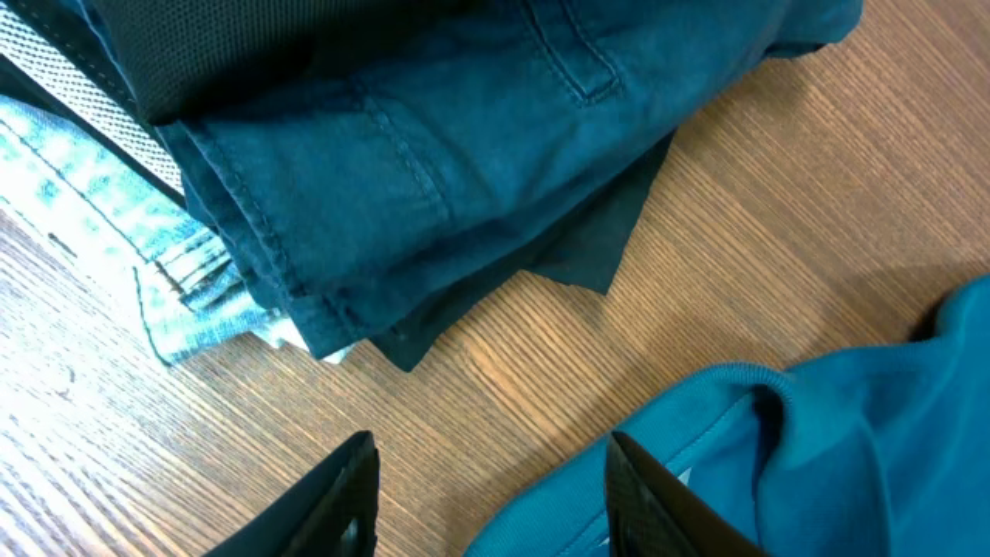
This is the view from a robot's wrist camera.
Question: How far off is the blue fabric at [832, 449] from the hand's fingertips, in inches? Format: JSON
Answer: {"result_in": 6.9}

